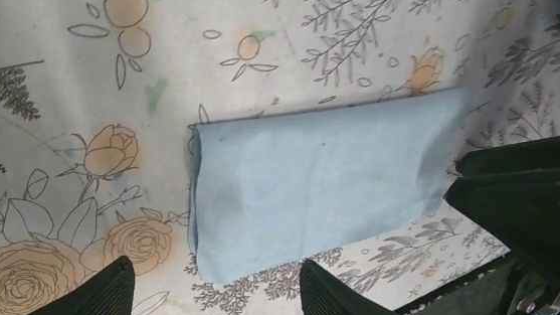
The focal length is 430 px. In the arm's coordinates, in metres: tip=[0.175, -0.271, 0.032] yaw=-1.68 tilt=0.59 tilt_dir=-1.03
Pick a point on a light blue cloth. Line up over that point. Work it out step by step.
Light blue cloth: pixel (315, 179)
Going straight down, the gripper lands at: (186, 229)
Error right in the picture ≈ 0.059 m
Error up in the picture ≈ 0.009 m
Picture right, in the arm's axes = (cos(yaw), sin(yaw)) = (cos(-1.68), sin(-1.68)) = (-0.109, -0.994)
Picture up, in the arm's axes = (-sin(yaw), cos(yaw)) = (0.994, -0.109)
Move = error right × picture right + error up × picture up = 0.059 × (-0.109, -0.994) + 0.009 × (0.994, -0.109) = (0.003, -0.060) m
Target = tip + move = (0.175, -0.271) + (0.003, -0.060) = (0.178, -0.331) m
Length of the move = √(0.003² + (-0.060)²) = 0.060 m
Already lined up (within 0.02 m)? 0.060 ≥ 0.02, so no
